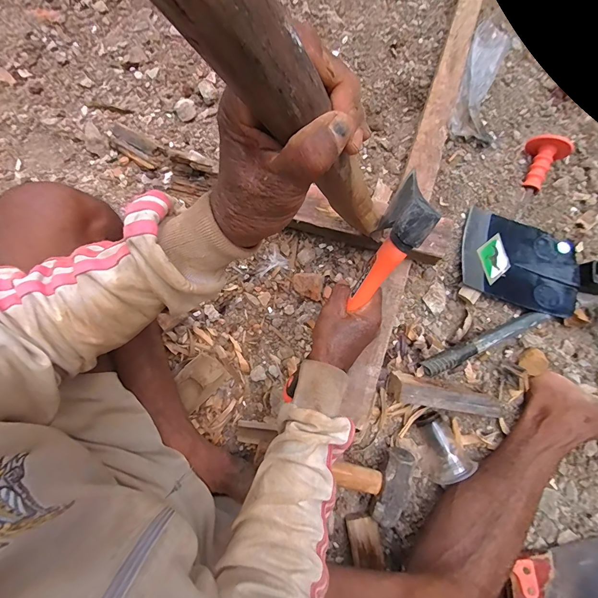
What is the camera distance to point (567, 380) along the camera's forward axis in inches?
22.00

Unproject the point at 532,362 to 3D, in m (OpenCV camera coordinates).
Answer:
(0.397, 0.107, 0.570)

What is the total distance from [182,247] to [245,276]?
35.9cm

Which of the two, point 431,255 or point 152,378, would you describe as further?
point 431,255

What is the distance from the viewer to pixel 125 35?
2.201 feet

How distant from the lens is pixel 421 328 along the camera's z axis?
585 mm

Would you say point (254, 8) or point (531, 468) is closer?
point (254, 8)

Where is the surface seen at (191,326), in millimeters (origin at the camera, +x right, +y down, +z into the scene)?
(-185, 48, 579)

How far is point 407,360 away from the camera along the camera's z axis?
571mm

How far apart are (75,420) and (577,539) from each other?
2.453 ft

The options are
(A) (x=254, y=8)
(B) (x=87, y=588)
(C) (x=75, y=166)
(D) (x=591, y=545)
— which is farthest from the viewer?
(C) (x=75, y=166)

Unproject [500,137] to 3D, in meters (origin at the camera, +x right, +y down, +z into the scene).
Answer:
(0.404, -0.324, 0.674)

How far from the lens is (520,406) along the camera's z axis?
22.62 inches

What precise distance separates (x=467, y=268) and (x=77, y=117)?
0.766m

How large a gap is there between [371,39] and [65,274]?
0.735 m

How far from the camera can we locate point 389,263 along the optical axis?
377 millimetres

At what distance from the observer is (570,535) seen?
53.1 centimetres

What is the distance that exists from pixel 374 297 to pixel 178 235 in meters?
0.250

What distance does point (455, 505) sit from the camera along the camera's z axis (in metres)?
0.484

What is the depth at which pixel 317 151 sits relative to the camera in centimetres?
17.5

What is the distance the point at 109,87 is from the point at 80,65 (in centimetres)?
7.6

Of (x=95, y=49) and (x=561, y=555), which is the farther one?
(x=95, y=49)

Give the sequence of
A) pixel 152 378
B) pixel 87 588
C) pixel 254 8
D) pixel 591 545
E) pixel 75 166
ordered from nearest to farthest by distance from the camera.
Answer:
pixel 254 8, pixel 87 588, pixel 152 378, pixel 591 545, pixel 75 166
